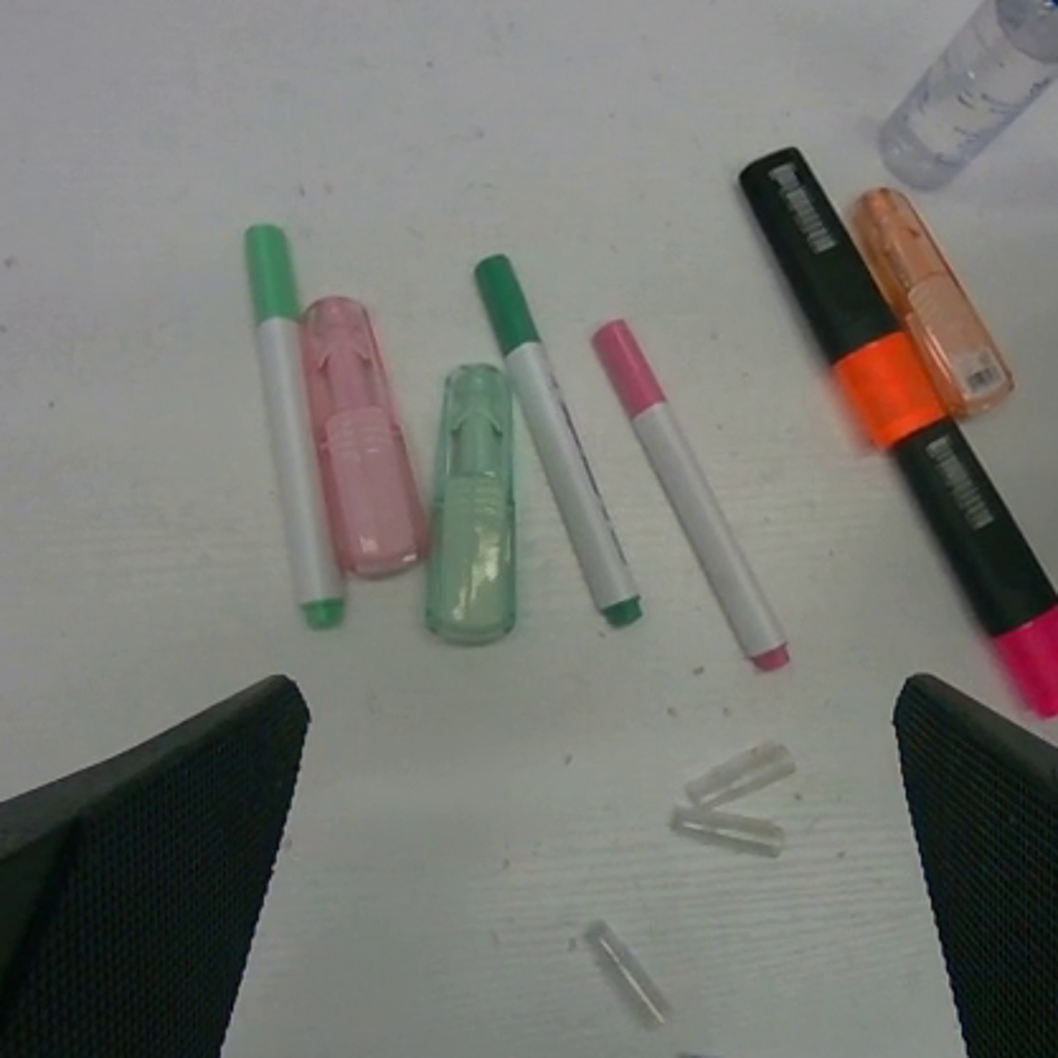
Should someone behind the camera, looking the same way, grab the blue-capped bottle at (1041,16) with their left or right hand to avoid reaching across their body?
=> Right.
If the camera pans steadily, which direction, left or right, keeps the blue-capped bottle at (1041,16) in view the longest?
=> Right.
